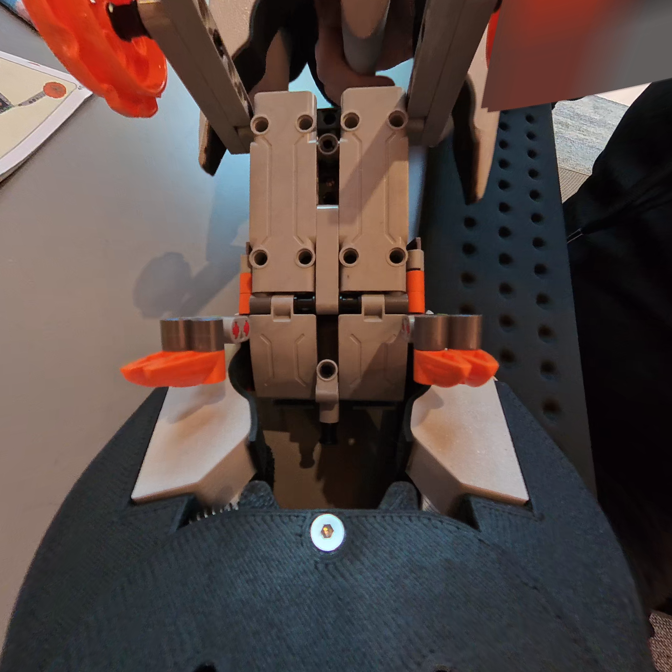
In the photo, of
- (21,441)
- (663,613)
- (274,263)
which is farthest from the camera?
(663,613)

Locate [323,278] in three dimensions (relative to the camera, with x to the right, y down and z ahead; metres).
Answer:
(-0.004, -0.020, 0.098)

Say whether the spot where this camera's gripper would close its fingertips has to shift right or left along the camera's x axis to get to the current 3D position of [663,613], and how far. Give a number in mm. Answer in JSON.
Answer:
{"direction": "right", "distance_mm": 323}

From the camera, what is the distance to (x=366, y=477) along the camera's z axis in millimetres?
139

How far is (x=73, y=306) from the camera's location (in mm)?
145

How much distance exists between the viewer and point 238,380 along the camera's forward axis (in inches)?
3.79

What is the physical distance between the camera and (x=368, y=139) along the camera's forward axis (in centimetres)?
9.9

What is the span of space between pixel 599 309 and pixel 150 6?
0.293m

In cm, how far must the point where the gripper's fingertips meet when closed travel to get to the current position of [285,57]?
12.6

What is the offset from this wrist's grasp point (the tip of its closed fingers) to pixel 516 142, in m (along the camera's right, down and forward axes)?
(0.138, -0.133, 0.062)

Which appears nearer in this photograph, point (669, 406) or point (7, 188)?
point (7, 188)

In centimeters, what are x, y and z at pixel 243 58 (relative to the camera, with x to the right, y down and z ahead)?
(-3.7, -11.0, 11.2)

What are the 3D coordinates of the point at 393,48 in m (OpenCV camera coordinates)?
(0.031, -0.153, 0.150)

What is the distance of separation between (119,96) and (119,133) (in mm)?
148

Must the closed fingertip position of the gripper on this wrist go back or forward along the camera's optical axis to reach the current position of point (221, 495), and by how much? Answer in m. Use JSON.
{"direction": "back", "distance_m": 0.086}

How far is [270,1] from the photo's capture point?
0.114m

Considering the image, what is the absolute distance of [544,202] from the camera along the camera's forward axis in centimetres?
19.8

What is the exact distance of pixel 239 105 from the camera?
0.095 meters

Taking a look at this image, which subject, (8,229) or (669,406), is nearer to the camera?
(8,229)

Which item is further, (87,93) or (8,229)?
(87,93)

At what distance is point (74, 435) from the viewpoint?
4.96 inches

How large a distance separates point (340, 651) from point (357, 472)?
0.341ft

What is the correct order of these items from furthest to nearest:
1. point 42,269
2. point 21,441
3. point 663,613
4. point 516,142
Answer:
point 663,613 → point 516,142 → point 42,269 → point 21,441

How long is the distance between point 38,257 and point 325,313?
0.166 m

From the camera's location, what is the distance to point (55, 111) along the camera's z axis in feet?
0.596

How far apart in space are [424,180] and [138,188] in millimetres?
196

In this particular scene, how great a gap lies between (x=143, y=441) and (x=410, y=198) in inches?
8.40
